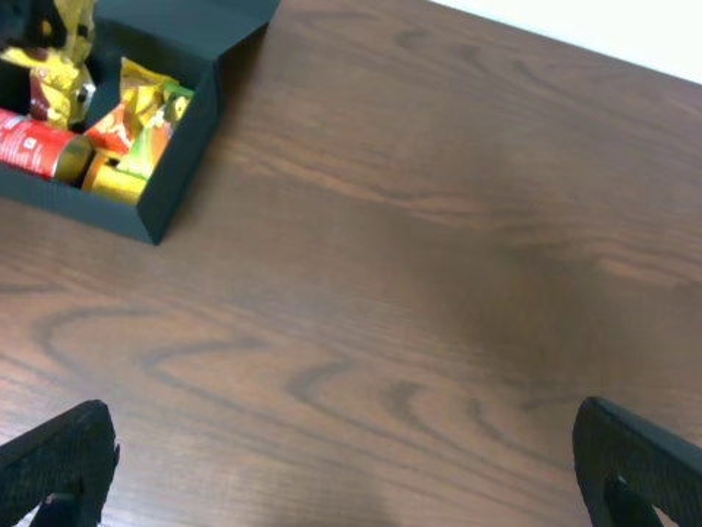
Checking: how far is the point at (13, 221) from my camera right now in centimeters? Number only.
=> 44.8
what is distance of the point at (338, 227) to the camera
(in centimeters) Number only.
=> 50.9
How far back from the lens is the point at (306, 376) in centimeters? Number only.
=> 44.5
Along the viewing direction, how far away is the point at (180, 305) in centimeters? Number only.
=> 44.9
From the camera, how far is the point at (107, 324) in centimeters? Number only.
=> 43.0
